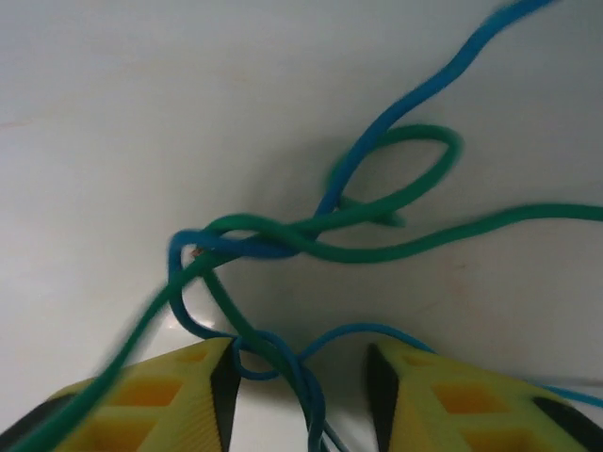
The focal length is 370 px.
Are the camera and the surface at [306, 383] more than 200 millimetres apart? Write 1 for yes and 0 for no.
Answer:
0
Need depth of the knot at [251, 241] from the camera. A rough figure will do. Tell me briefly.
Answer:
Depth: 85 millimetres.
Say how far the knot at [251, 241] is from the surface at [325, 434]. A rough figure will do. Tell me briefly.
Answer:
~56 millimetres
Tell me: the surface at [404, 385] or the surface at [325, 434], which is nearer the camera? Answer in a sentence.
Answer:
I'd say the surface at [404, 385].
